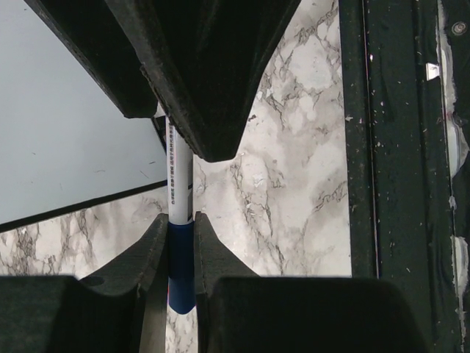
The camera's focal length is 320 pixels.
the whiteboard at (27, 151) forward separation from the gripper tips along the tool axis = 10.4 centimeters
the whiteboard at (27, 151) L/R of the gripper = Left
